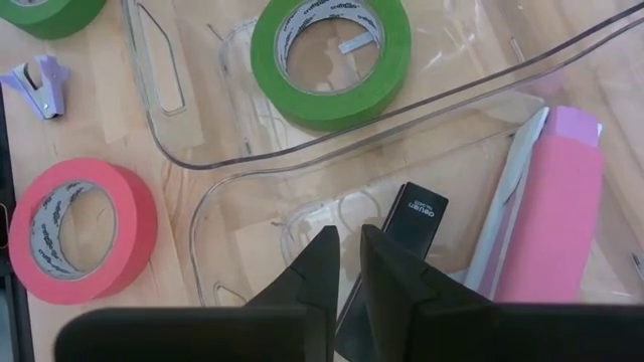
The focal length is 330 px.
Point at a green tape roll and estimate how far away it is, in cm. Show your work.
Location: (320, 111)
Endpoints: (252, 65), (409, 65)
Apparent span = 409 − 252 = 157 px
Real span ≈ 11.8 cm
Depth = focal length × real span ÷ apparent span = 330 × 11.8 ÷ 157 = 24.8 cm
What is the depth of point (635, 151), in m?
0.223
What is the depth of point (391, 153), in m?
0.253
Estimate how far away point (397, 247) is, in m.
0.087
